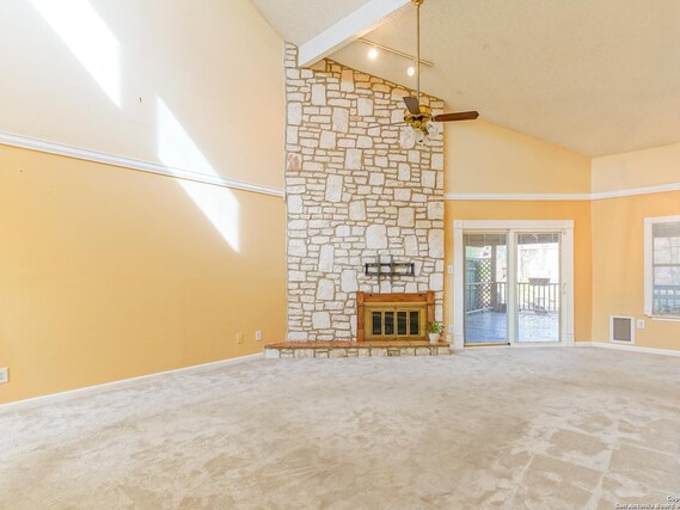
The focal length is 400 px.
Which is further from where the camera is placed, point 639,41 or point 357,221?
point 357,221

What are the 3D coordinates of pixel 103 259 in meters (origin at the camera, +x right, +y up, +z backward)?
(-2.43, -0.05, -4.04)

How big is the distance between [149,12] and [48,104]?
1635mm

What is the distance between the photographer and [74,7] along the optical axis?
12.5 ft

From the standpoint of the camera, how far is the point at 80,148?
3.84 m

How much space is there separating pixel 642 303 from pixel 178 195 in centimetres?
667

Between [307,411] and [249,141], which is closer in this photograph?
[307,411]

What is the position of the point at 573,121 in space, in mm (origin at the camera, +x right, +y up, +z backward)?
(3237, 1861, -5573)

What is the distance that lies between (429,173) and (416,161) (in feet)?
0.92

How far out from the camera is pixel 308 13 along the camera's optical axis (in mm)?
5163

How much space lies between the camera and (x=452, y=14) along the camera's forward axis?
433 cm

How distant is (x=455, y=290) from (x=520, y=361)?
4.53 feet

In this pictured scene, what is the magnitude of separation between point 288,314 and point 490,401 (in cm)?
310

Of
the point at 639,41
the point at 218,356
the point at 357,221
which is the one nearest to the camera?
the point at 639,41

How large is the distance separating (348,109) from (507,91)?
2.24 meters

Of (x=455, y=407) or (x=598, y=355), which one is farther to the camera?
(x=598, y=355)

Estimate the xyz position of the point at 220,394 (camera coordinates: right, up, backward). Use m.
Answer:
(-1.19, -1.39, -3.93)

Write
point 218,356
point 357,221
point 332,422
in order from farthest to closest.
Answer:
point 357,221
point 218,356
point 332,422

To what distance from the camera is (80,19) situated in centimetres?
384

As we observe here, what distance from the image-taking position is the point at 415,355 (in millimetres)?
5731

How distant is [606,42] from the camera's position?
4.05 meters

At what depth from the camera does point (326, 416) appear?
3.36 meters

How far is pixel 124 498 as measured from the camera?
216 cm
